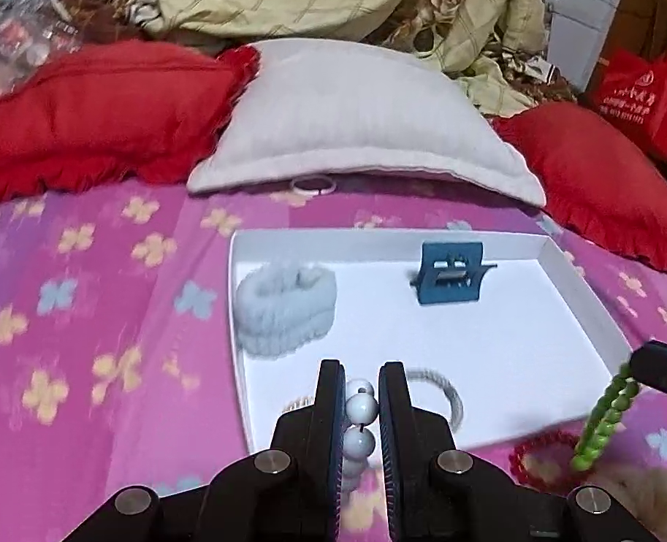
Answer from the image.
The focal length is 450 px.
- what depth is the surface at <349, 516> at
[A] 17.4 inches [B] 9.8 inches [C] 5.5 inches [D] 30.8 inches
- B
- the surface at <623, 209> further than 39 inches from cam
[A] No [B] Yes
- A
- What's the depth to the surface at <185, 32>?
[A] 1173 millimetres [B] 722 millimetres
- B
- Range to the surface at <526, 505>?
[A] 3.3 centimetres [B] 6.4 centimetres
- B
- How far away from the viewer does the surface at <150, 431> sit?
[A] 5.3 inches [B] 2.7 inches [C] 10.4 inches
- C
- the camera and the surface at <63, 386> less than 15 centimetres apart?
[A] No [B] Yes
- A
